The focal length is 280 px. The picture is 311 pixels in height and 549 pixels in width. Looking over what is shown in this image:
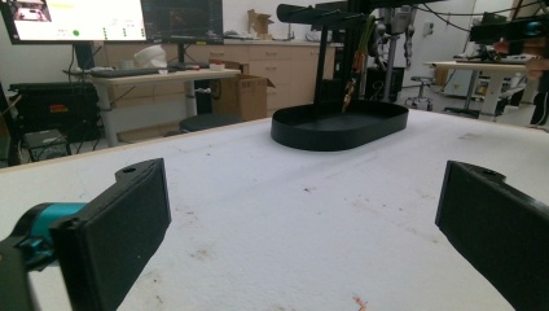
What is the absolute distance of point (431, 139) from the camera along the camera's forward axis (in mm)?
451

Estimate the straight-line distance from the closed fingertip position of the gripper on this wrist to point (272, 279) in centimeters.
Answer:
9.4

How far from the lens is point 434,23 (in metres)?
3.92

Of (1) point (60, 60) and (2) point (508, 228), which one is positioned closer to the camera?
(2) point (508, 228)

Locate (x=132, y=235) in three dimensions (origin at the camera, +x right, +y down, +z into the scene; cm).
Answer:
(-3.6, 2.0, 7.2)

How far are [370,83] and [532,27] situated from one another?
146.27 inches

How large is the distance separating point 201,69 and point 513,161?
66.15 inches

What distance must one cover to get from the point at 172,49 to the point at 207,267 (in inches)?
83.40

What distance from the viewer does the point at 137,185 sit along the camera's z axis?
7.5cm

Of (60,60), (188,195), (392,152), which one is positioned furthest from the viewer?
(60,60)

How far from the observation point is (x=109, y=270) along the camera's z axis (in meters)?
0.06

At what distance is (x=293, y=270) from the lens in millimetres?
182

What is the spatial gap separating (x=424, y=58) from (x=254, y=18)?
2.69 m

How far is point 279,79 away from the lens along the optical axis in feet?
10.02

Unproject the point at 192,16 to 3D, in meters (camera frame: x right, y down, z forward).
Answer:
(-0.532, -0.898, 1.803)

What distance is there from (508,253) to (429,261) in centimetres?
14.3

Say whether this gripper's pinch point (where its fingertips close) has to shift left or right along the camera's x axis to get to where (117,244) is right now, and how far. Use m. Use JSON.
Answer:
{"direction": "left", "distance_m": 0.046}

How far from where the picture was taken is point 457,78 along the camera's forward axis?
3.69 meters

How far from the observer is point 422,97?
371.1 cm

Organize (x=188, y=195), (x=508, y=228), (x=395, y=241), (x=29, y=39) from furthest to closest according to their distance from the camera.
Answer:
(x=29, y=39) > (x=188, y=195) > (x=395, y=241) > (x=508, y=228)

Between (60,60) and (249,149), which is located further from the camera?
(60,60)

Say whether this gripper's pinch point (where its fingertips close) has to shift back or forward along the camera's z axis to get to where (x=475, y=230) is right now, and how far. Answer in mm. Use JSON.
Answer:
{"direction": "back", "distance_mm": 36}

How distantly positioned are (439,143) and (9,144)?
1736mm

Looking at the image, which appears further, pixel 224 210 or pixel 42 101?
pixel 42 101

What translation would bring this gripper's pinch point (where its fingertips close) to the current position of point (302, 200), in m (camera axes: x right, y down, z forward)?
(0.016, 0.035, 0.152)

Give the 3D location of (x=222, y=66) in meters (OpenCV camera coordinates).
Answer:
(-0.332, -0.558, 1.766)

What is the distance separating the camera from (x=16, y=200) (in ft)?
0.86
